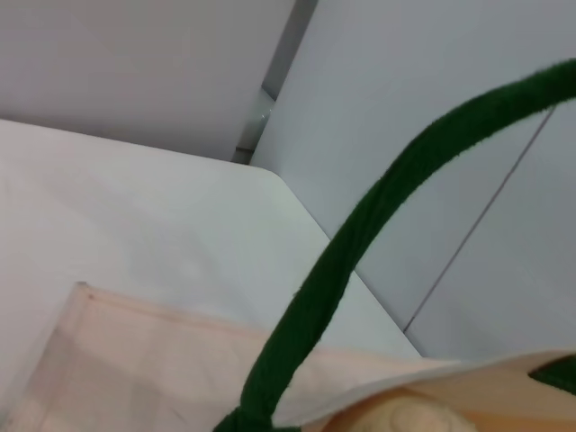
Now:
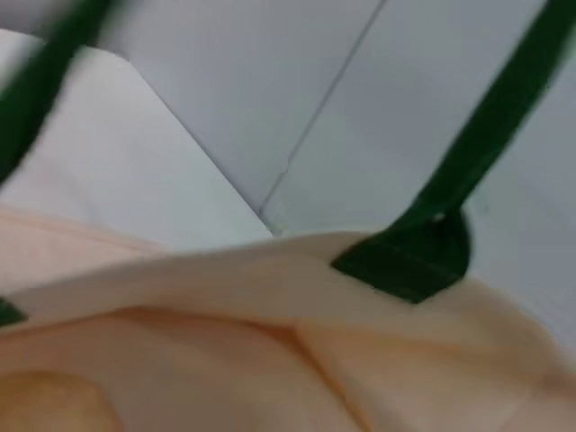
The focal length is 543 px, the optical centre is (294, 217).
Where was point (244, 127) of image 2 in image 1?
[387, 244]
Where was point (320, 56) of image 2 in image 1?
[467, 182]
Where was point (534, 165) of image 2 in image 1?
out of view
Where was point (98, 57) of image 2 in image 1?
[256, 172]
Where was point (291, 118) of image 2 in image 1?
[436, 239]
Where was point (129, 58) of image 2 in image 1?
[279, 173]
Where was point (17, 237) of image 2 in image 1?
[199, 351]
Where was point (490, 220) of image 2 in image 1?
out of view
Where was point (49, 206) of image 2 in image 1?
[221, 321]
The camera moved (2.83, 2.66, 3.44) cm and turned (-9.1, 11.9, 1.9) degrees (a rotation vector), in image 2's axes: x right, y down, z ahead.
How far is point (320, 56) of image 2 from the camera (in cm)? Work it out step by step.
Same point in image 1: (467, 182)
Lens distortion: small
Corrected for the turn = (467, 182) rotated by (9.1, -11.9, -1.9) degrees = (349, 93)
Disparity in y = 93 - 56 = 37 px
Pixels from centre = 93 - 217 = -124 px
Depth = (focal length * move down - pixels from centre * move ahead) / disparity = (543 * 2.66 - (-124) * 3.44) / 37 = (1444.38 - (-426.56)) / 37 = 1870.94 / 37 = 50.6 cm
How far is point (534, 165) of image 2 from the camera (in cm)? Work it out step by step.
Same point in image 1: out of view, so can't triangulate
Estimated depth: about 36.7 cm
